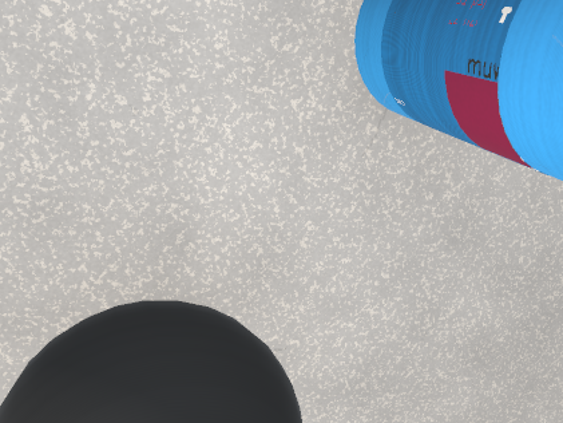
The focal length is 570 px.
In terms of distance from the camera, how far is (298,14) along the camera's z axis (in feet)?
0.457

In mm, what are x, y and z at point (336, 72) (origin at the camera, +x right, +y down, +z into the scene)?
(14, -36, 147)

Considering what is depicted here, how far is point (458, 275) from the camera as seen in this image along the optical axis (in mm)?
184

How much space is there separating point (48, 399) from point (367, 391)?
4.43 inches

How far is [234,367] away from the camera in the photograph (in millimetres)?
113

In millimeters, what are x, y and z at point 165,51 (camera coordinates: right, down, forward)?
(-26, -36, 133)

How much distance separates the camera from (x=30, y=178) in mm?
134

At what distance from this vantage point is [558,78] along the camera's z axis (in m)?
0.083

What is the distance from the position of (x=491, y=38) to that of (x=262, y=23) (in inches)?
2.36

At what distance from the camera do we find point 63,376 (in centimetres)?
10.8

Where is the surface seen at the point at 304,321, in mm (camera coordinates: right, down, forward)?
(7, 33, 171)

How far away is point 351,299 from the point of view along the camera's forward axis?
17.4cm

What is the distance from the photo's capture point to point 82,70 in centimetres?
13.0

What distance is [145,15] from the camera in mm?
129
